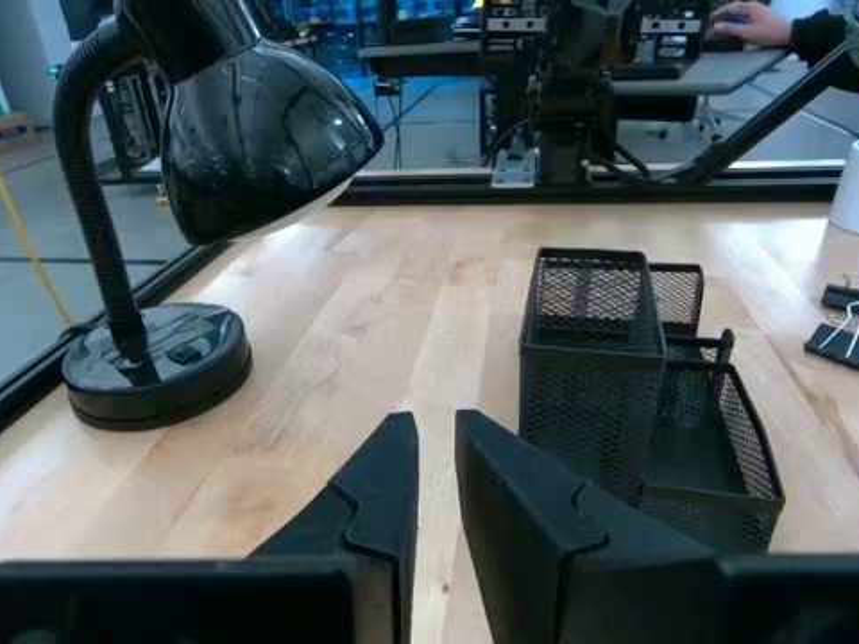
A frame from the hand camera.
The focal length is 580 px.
with the black desk lamp located at (272,135) as reference, is the clip located at (854,351) up or down in the image
down

In the wrist camera image, does the black desk lamp located at (272,135) need to be moved right or left to be at the clip located at (854,351)?
right

